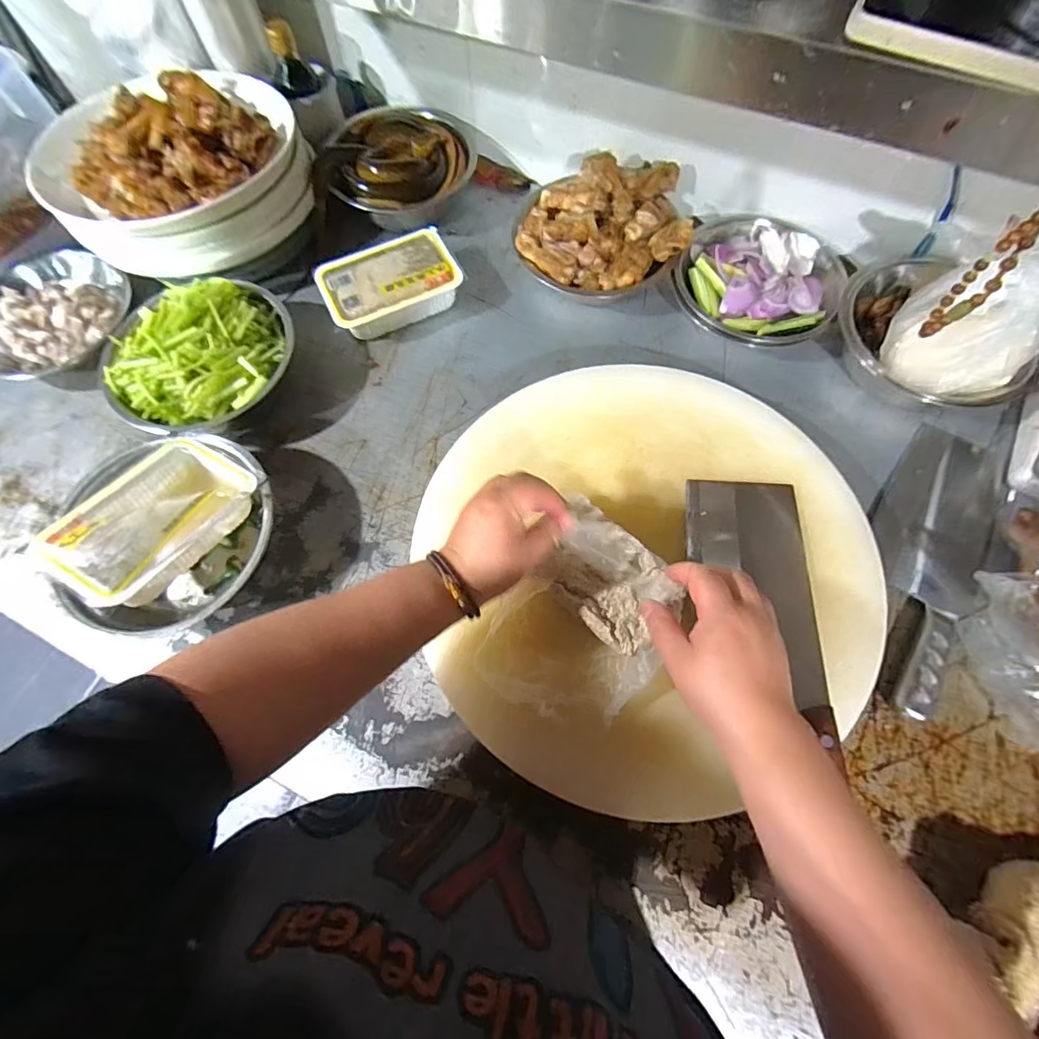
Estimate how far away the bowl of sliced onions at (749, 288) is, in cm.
58.3
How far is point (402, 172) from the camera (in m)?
0.631
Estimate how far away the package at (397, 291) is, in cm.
60.8
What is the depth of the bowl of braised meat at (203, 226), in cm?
59.6
